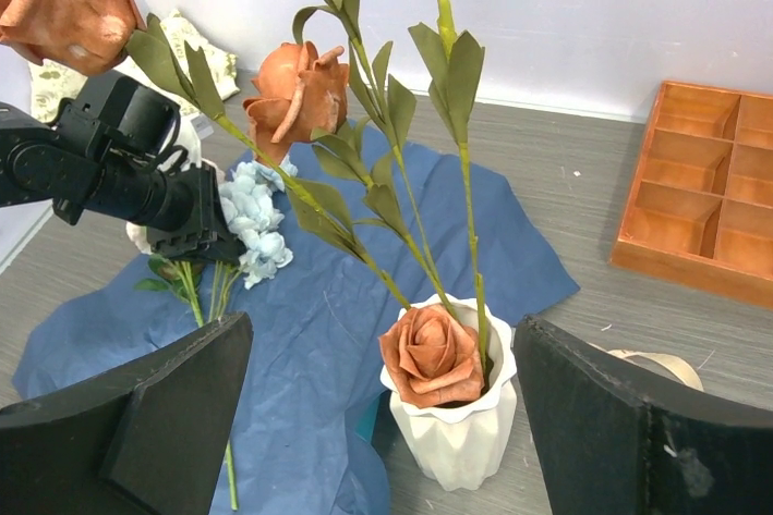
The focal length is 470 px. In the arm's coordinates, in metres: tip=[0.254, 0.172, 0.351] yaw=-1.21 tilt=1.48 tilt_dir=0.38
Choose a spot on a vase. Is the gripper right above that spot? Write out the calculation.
Vase: at (456, 438)
Where the gripper would land: (421, 436)
Error right in the picture ~ 0.019 m
Error up in the picture ~ -0.002 m
Picture right, in the arm's axes = (cos(yaw), sin(yaw)) = (cos(-1.21), sin(-1.21)) = (0.353, -0.936)
Picture up, in the arm's axes = (-sin(yaw), cos(yaw)) = (0.936, 0.353)
Move = error right * picture right + error up * picture up = 0.019 * (0.353, -0.936) + (-0.002) * (0.936, 0.353) = (0.005, -0.018) m
New position = tip + move = (0.254, 0.172) + (0.005, -0.018) = (0.259, 0.154) m
Length of the move = sqrt(0.005**2 + (-0.018)**2) = 0.019 m
Lined up (within 0.02 m)? 0.019 < 0.02, so yes
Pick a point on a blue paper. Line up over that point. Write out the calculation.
Blue paper: at (311, 476)
Where the gripper would land: (421, 436)
Error right in the picture ~ -0.125 m
Error up in the picture ~ 0.019 m, ignoring height (the point only appears below the landing spot because of the viewpoint)
Picture right, in the arm's axes = (cos(yaw), sin(yaw)) = (cos(-1.21), sin(-1.21)) = (0.353, -0.936)
Picture up, in the arm's axes = (-sin(yaw), cos(yaw)) = (0.936, 0.353)
Move = error right * picture right + error up * picture up = -0.125 * (0.353, -0.936) + 0.019 * (0.936, 0.353) = (-0.026, 0.124) m
New position = tip + move = (0.254, 0.172) + (-0.026, 0.124) = (0.228, 0.296) m
Length of the move = sqrt((-0.026)**2 + 0.124**2) = 0.127 m
Lined up to begin with (within 0.02 m)? 0.127 >= 0.02, so no
